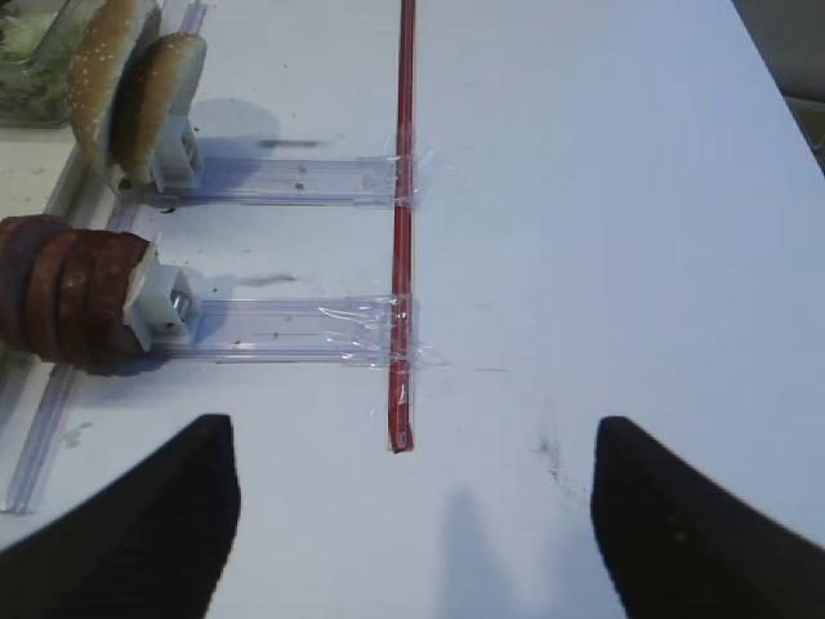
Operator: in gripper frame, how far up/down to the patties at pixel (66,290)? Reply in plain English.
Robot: For the arm to point straight at the patties at pixel (66,290), its up/down shift in gripper coordinates is 2.7 centimetres down.
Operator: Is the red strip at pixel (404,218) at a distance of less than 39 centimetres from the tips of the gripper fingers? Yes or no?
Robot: Yes.
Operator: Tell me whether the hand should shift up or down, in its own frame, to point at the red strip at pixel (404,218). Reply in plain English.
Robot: To aim directly at the red strip at pixel (404,218), the end effector must shift, in its own frame, down.
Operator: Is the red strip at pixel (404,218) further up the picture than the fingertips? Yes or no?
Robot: Yes.
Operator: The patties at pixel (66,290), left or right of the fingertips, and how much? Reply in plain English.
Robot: The TCP must translate sideways to align with the patties at pixel (66,290), by 15.0 centimetres to the left.
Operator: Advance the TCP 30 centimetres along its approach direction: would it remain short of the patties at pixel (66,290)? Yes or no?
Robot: No.
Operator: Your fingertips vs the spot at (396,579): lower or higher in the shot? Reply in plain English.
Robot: The fingertips are higher in the shot.
